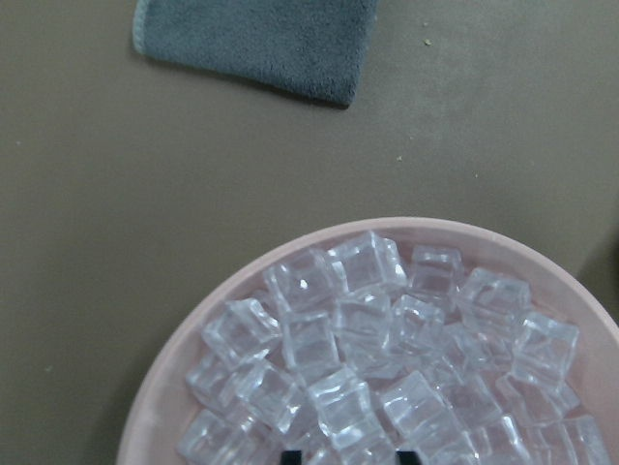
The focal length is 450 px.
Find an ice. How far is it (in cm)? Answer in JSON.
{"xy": [244, 334], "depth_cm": 18.0}
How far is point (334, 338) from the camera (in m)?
0.18
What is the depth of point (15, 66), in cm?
24.2
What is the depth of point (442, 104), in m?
0.26
